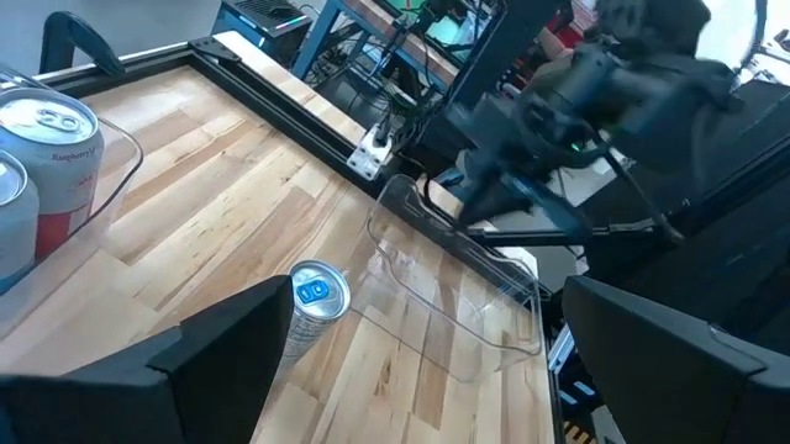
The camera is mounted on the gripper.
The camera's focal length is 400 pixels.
Seen from the wrist camera, the silver can @ (322,294) is offset from the fingertips by 7 cm left.
The axial distance from the jaws to the silver can @ (322,294) is 17 cm.
